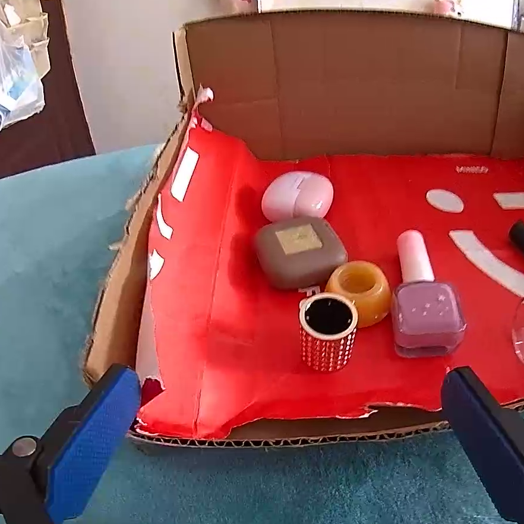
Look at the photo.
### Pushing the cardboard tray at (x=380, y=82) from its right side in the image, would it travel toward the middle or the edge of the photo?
The middle.

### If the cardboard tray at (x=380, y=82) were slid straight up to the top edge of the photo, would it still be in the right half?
Yes.

